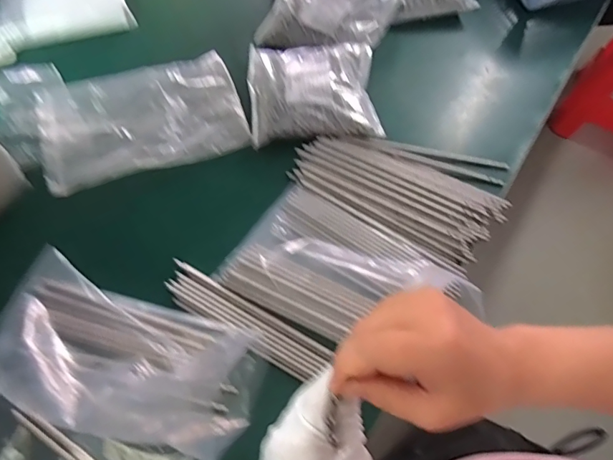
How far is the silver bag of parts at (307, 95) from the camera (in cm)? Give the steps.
Endpoints: (251, 130), (383, 130)
True size ~ 20.8 cm
Size in the image = 383 - 251 = 132 px
Focal length ~ 460 px
Depth = focal length * true size / size in the image = 460 * 20.8 / 132 = 72.5 cm
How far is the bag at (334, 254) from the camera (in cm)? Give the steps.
Endpoints: (276, 201), (484, 317)
True size ~ 30.5 cm
Size in the image = sqrt((484 - 276)**2 + (317 - 201)**2) = 238 px
Depth = focal length * true size / size in the image = 460 * 30.5 / 238 = 58.9 cm
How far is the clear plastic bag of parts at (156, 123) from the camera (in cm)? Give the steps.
Endpoints: (40, 151), (240, 99)
True size ~ 31.9 cm
Size in the image = sqrt((240 - 40)**2 + (151 - 99)**2) = 207 px
Depth = focal length * true size / size in the image = 460 * 31.9 / 207 = 70.9 cm
